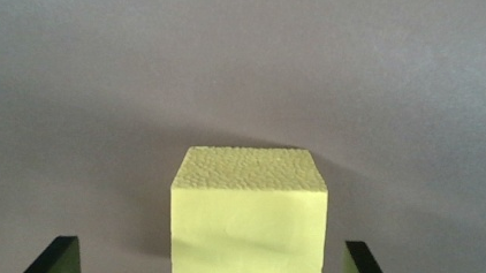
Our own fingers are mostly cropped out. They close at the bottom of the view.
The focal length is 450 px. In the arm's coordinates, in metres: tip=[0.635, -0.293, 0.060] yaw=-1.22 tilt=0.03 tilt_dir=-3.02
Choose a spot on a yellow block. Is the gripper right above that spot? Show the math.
Yellow block: at (248, 242)
Where the gripper would land: (212, 254)
Error right in the picture ≈ 0.013 m
Error up in the picture ≈ 0.005 m
Picture right, in the arm's axes = (cos(yaw), sin(yaw)) = (cos(-1.22), sin(-1.22)) = (0.344, -0.939)
Picture up, in the arm's axes = (-sin(yaw), cos(yaw)) = (0.939, 0.344)
Move = error right * picture right + error up * picture up = 0.013 * (0.344, -0.939) + 0.005 * (0.939, 0.344) = (0.009, -0.010) m
Goal = tip + move = (0.635, -0.293) + (0.009, -0.010) = (0.644, -0.303) m
Length of the move = sqrt(0.009^2 + (-0.010)^2) = 0.013 m
Lined up (within 0.02 m)? 0.013 < 0.02, so yes
